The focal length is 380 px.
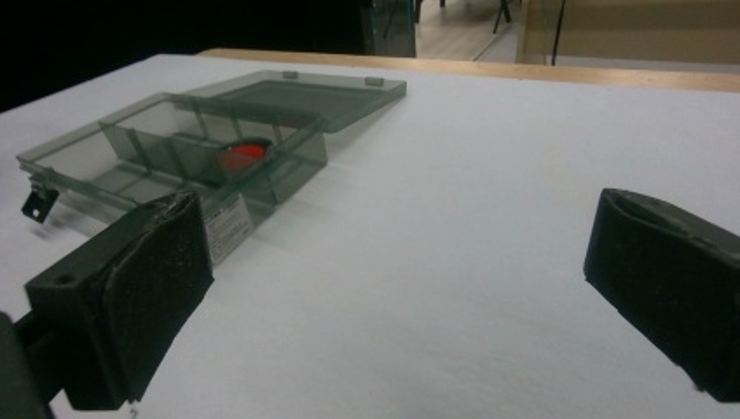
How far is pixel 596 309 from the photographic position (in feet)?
0.547

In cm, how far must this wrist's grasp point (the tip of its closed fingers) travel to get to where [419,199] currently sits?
14.0

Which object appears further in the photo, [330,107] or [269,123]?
[330,107]

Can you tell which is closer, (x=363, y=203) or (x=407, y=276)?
(x=407, y=276)

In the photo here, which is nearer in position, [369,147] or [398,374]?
[398,374]

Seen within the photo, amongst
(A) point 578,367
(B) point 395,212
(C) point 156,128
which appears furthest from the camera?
(C) point 156,128

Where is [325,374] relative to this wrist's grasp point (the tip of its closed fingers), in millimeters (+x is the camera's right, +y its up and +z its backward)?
(-28, -64, -50)

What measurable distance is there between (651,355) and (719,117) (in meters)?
0.228

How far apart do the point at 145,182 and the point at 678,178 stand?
381 mm

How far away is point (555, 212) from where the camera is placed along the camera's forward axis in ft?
0.723

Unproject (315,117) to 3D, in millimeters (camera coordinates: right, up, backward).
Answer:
(-40, 68, -281)

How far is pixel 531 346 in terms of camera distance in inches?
6.21

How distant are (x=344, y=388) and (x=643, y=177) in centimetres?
21.8

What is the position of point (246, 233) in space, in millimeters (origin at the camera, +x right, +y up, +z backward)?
(-78, -15, -241)

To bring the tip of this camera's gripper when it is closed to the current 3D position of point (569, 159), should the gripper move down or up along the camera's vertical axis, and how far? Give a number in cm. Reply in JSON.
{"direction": "up", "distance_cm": 4.1}

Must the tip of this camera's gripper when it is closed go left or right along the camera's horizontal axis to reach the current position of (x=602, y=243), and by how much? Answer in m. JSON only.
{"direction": "right", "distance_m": 0.040}

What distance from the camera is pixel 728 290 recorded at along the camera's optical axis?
0.189 feet

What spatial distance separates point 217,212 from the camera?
0.698 feet

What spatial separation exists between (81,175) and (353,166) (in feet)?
0.765

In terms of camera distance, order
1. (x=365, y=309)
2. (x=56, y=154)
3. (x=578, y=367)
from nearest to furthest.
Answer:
(x=578, y=367) → (x=365, y=309) → (x=56, y=154)

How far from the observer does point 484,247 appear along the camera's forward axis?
20.7 cm

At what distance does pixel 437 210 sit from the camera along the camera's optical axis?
0.239 metres

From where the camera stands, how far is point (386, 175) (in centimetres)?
27.9

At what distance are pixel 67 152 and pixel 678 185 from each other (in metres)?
0.437

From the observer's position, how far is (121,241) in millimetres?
63

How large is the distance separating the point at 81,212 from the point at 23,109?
1.281 feet

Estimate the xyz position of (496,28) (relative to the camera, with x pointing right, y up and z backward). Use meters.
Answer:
(0.949, 1.346, -2.817)
